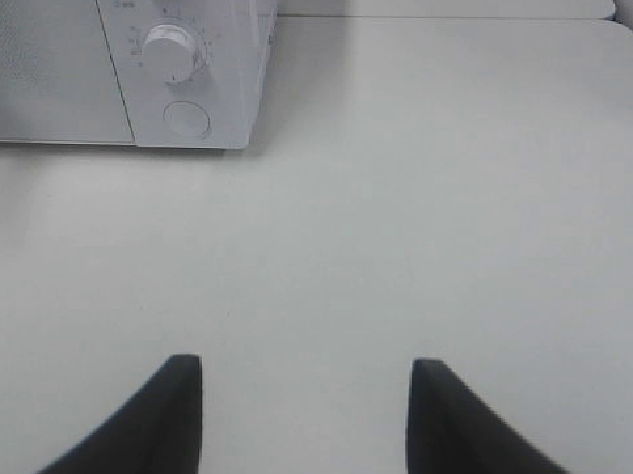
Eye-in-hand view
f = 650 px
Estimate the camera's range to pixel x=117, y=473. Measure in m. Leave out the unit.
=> 0.077
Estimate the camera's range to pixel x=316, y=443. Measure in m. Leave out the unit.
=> 0.380
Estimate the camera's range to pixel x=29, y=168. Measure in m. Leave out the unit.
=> 0.543
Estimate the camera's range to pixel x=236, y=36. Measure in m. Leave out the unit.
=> 0.455
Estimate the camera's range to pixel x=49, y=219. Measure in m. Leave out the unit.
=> 0.504
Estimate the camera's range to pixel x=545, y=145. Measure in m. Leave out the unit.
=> 0.550
